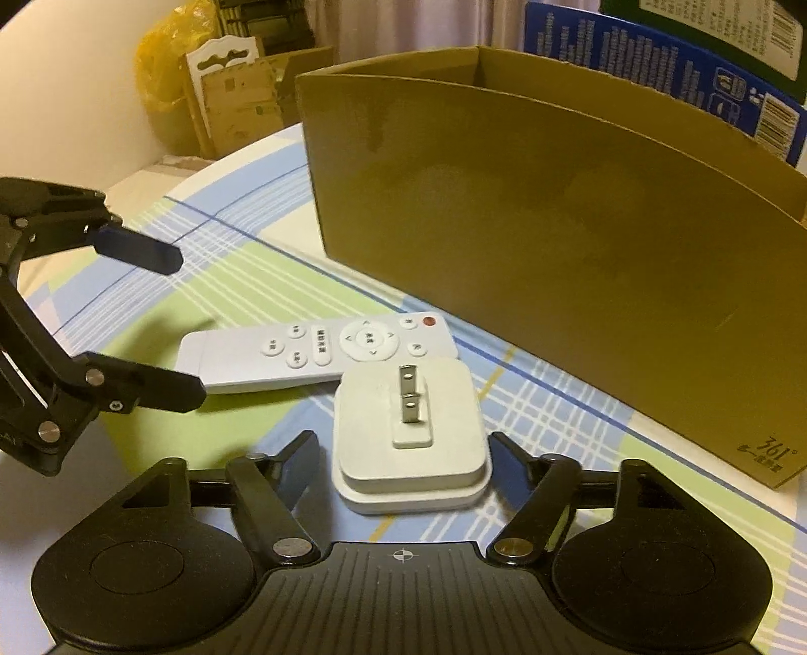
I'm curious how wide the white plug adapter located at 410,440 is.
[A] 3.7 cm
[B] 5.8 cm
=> [B] 5.8 cm
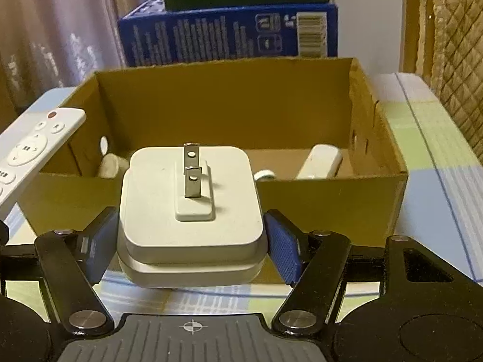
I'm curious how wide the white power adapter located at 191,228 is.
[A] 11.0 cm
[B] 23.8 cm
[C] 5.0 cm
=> [C] 5.0 cm
